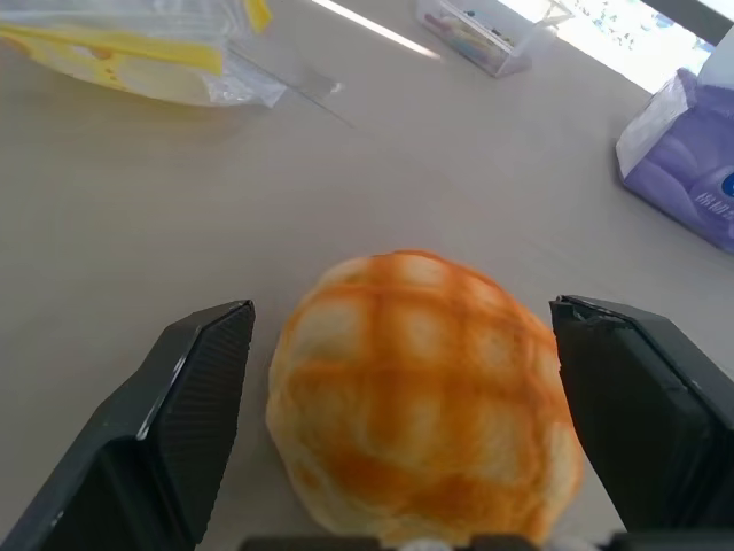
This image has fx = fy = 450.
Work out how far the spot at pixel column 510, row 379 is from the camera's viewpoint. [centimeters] 11.5cm
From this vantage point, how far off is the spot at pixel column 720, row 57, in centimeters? 28.2cm
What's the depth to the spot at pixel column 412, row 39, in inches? 13.4in
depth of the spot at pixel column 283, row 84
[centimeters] 23.4cm
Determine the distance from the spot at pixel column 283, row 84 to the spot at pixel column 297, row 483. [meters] 0.197m
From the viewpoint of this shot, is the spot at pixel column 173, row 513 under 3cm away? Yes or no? no
